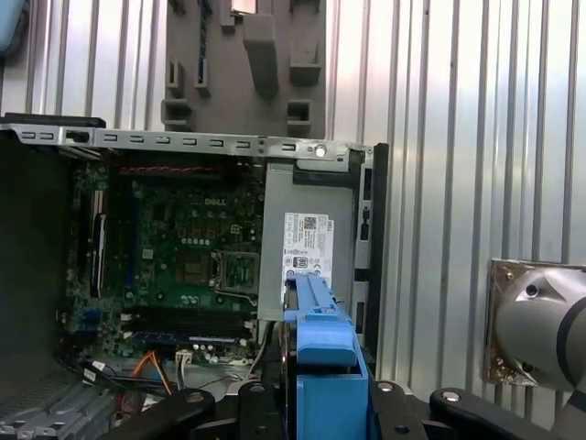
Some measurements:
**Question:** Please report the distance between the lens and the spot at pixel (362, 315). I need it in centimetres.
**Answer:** About 30.3 centimetres.

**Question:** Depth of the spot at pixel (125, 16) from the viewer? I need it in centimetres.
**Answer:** About 48.3 centimetres.

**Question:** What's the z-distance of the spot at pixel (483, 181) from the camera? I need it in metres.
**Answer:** About 0.476 metres.

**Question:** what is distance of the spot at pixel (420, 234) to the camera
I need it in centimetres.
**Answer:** About 47.4 centimetres.

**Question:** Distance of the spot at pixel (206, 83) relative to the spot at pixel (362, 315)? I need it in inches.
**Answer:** About 13.1 inches.

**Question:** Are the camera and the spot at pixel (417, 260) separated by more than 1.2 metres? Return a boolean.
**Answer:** False

